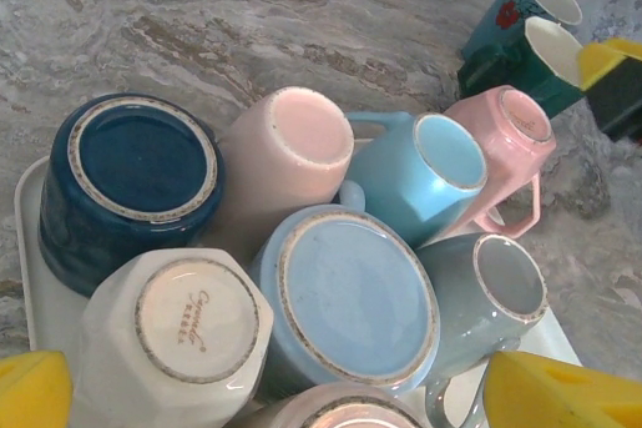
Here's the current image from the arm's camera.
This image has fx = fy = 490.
In a horizontally mirrored copy of this shot, the green mug seen at <536, 63> sits on which side of the large light blue mug seen at <420, 172>, left or right?

left

Listing the large light blue mug seen at <420, 172> and the green mug seen at <536, 63> by position from left to right, someone accidentally reversed the order. Which ended up first, the green mug seen at <536, 63> or the large light blue mug seen at <420, 172>?

the green mug

Suppose a depth-based mist overlay is applied to the picture. Which of the pale pink mug seen at <287, 150> or the green mug seen at <536, 63> would be hidden less by the mist?

the pale pink mug

If a depth cutoff kept only the closer of the pale pink mug seen at <287, 150> and the green mug seen at <536, 63>, would the pale pink mug seen at <287, 150> be kept?

yes

If the photo is trimmed a little at a time from the top, which of the pale pink mug seen at <287, 150> or the green mug seen at <536, 63> gets cut off first?

the green mug

